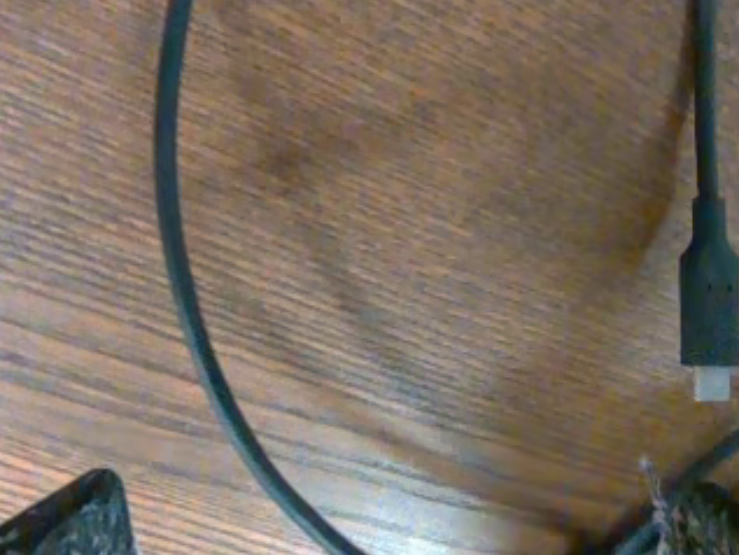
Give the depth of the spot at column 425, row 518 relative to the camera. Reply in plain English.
Estimated at 0.175 meters.
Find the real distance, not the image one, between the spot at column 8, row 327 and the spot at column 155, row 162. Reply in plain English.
About 0.044 meters apart.
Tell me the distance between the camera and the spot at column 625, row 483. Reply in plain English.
0.178 meters, roughly.
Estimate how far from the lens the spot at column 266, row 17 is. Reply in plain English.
Approximately 0.142 meters.
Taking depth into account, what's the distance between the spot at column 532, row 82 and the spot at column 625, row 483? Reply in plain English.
I'd say 0.097 meters.
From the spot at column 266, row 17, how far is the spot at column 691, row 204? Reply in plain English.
0.097 meters
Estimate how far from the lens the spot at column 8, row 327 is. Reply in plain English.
Maybe 0.154 meters.
